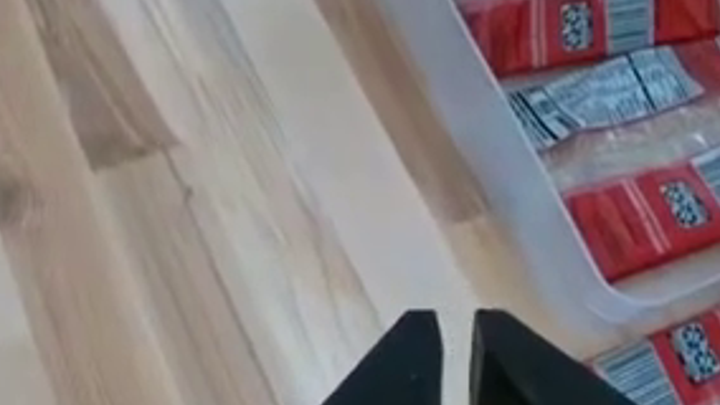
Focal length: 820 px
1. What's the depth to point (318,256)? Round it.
About 0.36 metres
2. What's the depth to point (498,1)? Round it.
About 0.38 metres
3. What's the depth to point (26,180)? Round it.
About 0.36 metres
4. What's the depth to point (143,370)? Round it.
About 0.33 metres
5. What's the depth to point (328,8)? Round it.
About 0.43 metres
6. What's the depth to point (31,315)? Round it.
About 0.33 metres
